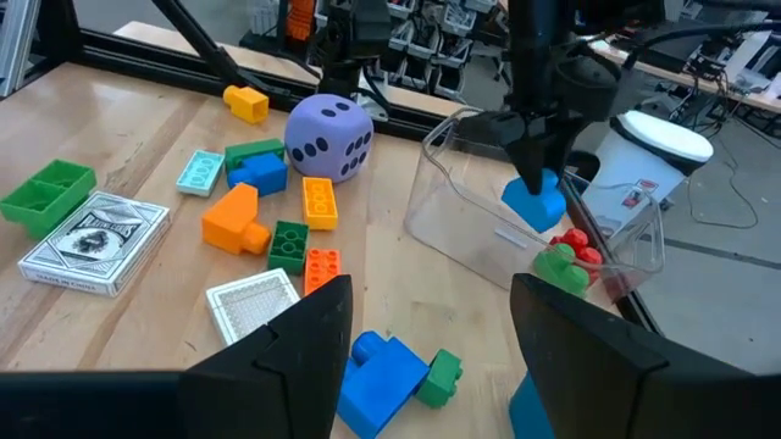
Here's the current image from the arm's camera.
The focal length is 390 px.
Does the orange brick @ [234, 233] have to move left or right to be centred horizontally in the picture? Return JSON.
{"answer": "right"}
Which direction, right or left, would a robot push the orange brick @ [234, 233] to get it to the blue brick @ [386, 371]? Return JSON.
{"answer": "right"}
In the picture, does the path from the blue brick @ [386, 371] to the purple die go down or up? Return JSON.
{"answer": "up"}
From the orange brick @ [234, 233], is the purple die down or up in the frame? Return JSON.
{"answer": "up"}
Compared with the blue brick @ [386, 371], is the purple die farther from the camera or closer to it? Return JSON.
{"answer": "farther"}
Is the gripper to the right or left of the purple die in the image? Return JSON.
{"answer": "right"}
